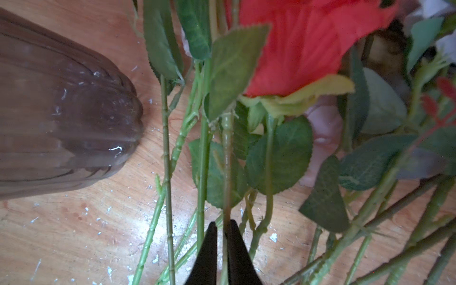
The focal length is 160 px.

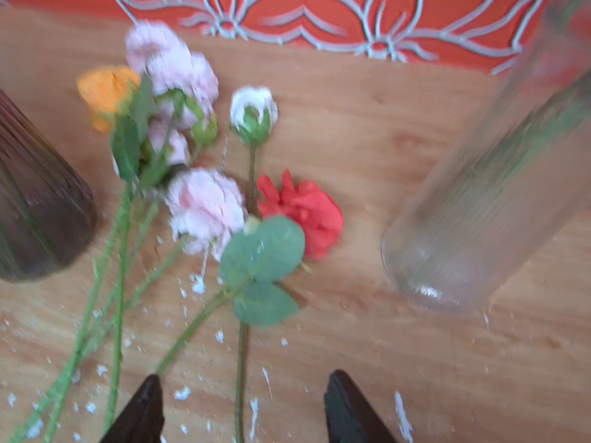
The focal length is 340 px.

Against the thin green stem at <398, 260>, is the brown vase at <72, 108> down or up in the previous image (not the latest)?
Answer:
Up.
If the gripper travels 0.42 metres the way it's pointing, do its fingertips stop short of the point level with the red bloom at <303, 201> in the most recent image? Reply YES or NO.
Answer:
NO.
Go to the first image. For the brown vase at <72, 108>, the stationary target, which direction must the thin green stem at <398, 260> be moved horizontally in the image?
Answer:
Left.
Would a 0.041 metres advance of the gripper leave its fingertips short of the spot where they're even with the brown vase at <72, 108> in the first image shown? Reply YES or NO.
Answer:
NO.
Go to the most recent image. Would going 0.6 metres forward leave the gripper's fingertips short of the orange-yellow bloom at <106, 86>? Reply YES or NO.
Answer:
NO.
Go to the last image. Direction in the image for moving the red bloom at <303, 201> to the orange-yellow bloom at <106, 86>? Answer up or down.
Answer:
Up.
